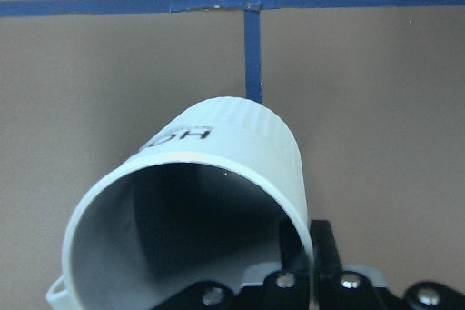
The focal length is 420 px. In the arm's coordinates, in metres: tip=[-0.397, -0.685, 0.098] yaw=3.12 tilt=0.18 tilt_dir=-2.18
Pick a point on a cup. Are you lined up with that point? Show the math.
Cup: at (192, 208)
Spot straight below the gripper: (282, 206)
Offset right in the image: about -0.048 m
Offset up in the image: about 0.000 m
Image right, in the arm's axes = (cos(yaw), sin(yaw)) = (cos(3.12), sin(3.12)) = (-1.000, 0.022)
Image up, in the arm's axes = (-sin(yaw), cos(yaw)) = (-0.022, -1.000)
Move = offset right * image right + offset up * image up = -0.048 * (-1.000, 0.022) + 0.000 * (-0.022, -1.000) = (0.048, -0.001) m
Goal = tip + move = (-0.397, -0.685) + (0.048, -0.001) = (-0.349, -0.686) m
Distance to move = sqrt(0.048^2 + (-0.001)^2) = 0.048 m
Lined up (within 0.02 m)? 0.048 >= 0.02, so no
